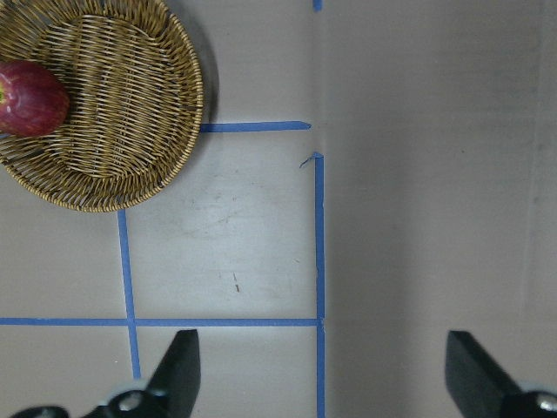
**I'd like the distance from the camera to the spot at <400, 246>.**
roughly 46.7 cm

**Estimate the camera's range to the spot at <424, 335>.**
roughly 48.3 cm

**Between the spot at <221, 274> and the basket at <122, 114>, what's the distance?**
roughly 21.4 cm

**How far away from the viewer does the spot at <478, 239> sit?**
roughly 46.1 cm

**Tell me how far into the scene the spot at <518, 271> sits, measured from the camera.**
roughly 46.5 cm

